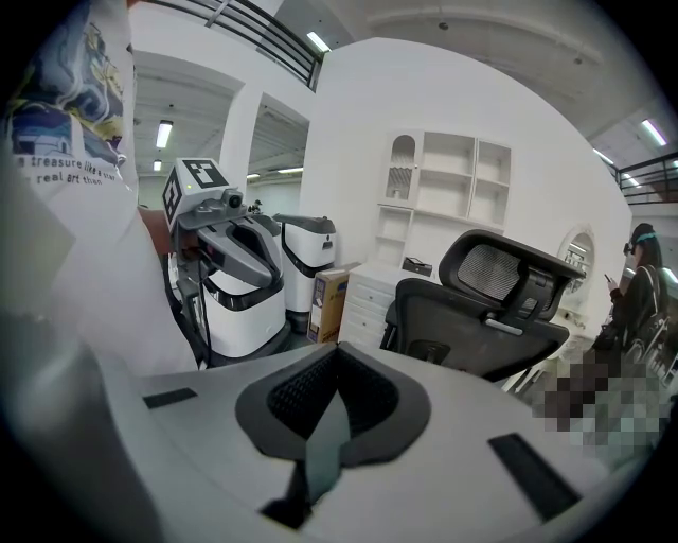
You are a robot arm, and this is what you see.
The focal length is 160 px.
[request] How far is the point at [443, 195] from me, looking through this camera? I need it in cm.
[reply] 110.8 centimeters
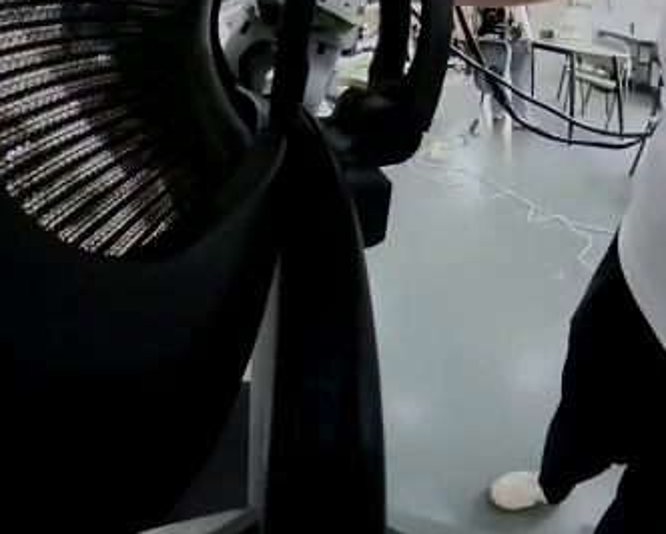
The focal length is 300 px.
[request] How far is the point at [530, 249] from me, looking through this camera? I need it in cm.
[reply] 131.6 centimeters
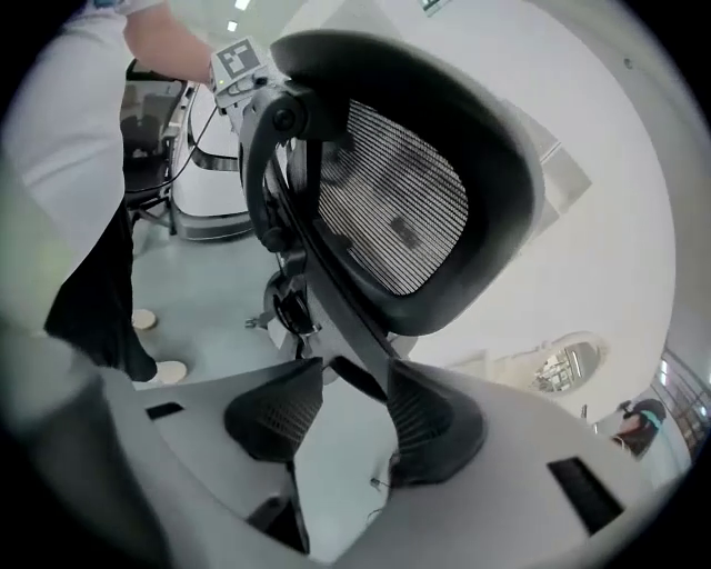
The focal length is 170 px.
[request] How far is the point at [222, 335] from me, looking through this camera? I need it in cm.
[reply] 74.7 centimeters
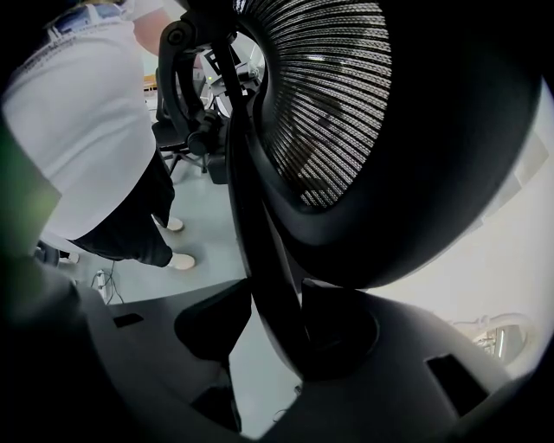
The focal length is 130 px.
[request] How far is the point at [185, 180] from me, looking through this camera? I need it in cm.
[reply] 111.5 centimeters
